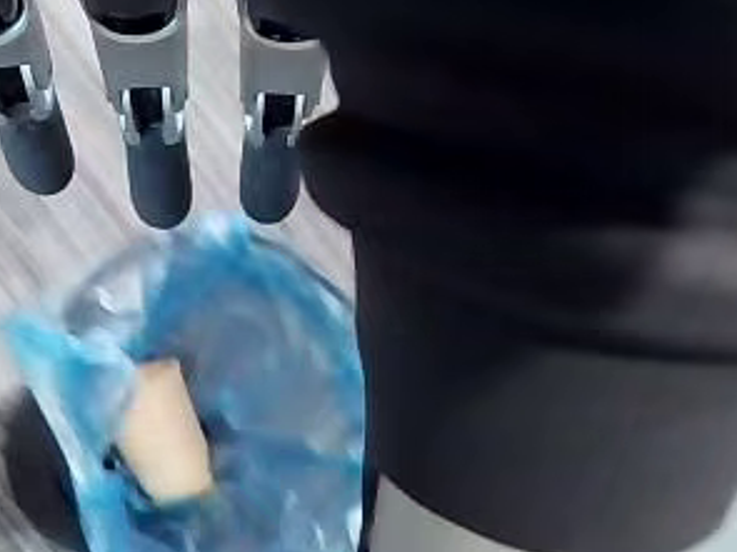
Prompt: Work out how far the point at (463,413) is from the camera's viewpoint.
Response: 0.07 m.

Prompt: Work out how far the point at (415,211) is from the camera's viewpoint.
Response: 0.06 m.

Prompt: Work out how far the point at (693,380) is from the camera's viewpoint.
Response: 0.06 m.

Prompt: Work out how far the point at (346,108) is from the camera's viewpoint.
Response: 0.07 m.

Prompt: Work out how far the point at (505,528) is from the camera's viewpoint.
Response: 0.07 m.

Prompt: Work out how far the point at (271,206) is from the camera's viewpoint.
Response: 0.19 m.

